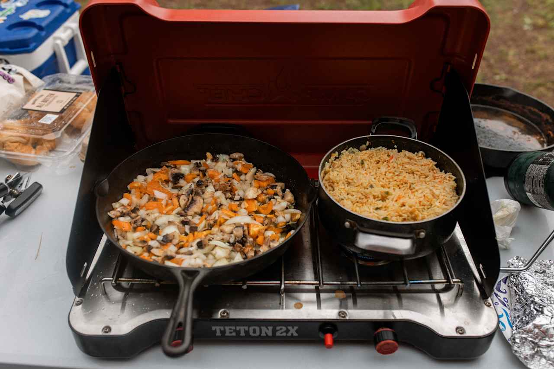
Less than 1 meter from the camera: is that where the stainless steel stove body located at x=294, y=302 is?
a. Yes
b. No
a. Yes

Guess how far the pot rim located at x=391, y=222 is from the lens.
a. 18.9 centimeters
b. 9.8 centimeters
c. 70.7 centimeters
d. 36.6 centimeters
c. 70.7 centimeters

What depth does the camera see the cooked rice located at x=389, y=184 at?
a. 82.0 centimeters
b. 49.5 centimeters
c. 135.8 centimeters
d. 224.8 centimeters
a. 82.0 centimeters

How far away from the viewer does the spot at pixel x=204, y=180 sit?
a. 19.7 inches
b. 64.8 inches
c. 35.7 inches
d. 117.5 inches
c. 35.7 inches

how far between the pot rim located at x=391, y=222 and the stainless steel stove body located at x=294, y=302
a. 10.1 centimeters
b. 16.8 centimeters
b. 16.8 centimeters

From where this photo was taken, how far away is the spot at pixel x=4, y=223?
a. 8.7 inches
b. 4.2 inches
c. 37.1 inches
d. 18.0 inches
c. 37.1 inches

